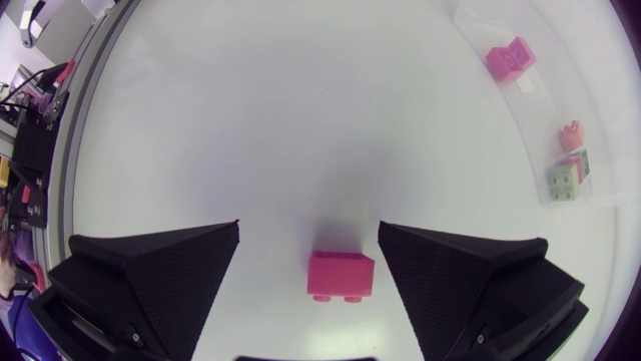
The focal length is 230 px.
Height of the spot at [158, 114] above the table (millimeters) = 0
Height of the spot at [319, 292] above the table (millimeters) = 30
